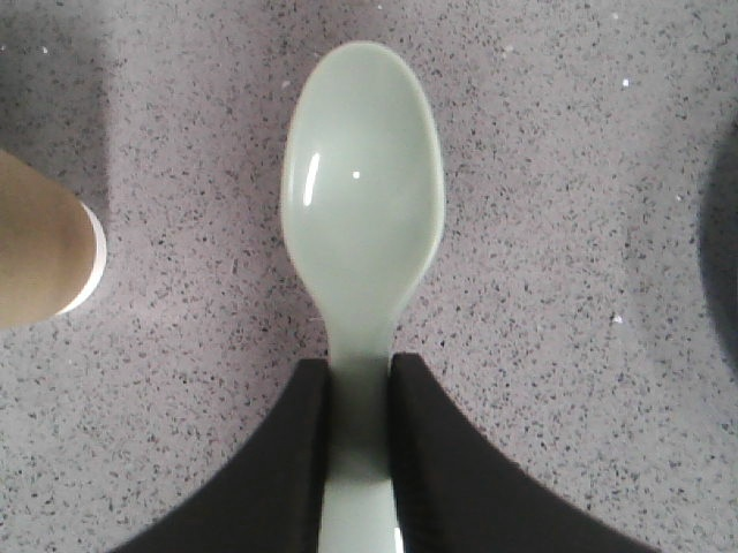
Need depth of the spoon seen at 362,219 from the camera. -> 12.7 centimetres
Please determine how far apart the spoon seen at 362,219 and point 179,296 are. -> 16.0 centimetres
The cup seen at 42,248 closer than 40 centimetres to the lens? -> Yes
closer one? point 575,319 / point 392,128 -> Point 392,128
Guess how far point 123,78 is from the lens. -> 27.3 centimetres
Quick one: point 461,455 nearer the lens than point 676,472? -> Yes
